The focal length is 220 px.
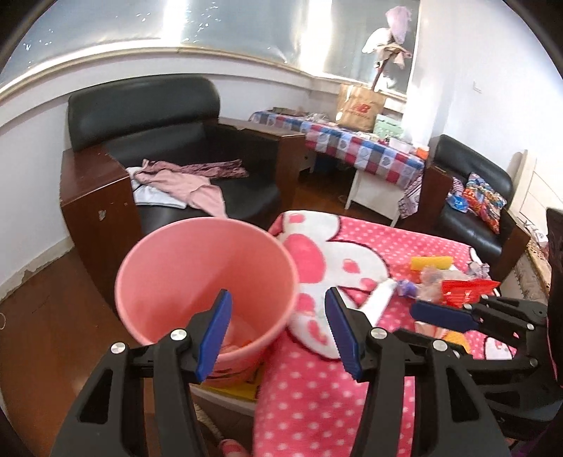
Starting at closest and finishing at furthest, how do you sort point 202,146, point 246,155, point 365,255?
point 365,255 < point 246,155 < point 202,146

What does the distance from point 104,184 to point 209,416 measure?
2.137ft

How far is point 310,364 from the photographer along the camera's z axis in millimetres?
195

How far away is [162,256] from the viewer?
0.30m

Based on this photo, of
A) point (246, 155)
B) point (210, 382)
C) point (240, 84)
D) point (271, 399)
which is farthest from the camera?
point (240, 84)

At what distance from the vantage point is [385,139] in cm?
135.9

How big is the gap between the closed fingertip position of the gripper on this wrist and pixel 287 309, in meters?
0.10

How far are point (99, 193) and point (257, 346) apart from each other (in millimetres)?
427

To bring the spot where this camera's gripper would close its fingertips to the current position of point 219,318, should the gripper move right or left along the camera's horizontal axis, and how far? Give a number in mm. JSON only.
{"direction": "left", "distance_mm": 28}

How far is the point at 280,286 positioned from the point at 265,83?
1768mm

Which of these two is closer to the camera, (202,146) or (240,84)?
(202,146)

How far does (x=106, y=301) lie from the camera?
447 mm

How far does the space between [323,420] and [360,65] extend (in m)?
2.38

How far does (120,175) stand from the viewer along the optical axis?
367 mm

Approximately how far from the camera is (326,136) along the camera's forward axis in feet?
4.35

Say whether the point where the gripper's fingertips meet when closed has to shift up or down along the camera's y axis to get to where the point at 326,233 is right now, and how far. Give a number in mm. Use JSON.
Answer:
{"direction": "up", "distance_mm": 44}

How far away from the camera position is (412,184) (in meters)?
1.11

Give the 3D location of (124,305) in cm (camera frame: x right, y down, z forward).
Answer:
(-17.1, 7.3, 18.4)

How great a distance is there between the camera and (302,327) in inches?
8.92

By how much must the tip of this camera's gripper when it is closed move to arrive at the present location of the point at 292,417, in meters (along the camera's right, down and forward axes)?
(0.012, 0.130, 0.019)

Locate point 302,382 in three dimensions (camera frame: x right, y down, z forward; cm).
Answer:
(2.2, 14.0, 17.8)

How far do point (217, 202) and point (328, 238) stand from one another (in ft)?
1.42

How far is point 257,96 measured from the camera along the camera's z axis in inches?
57.87

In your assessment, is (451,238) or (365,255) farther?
(451,238)

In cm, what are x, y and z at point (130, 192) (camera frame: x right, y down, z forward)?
(-33.3, -10.3, 39.2)

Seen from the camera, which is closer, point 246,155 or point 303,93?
point 246,155

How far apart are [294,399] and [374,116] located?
1.83 meters
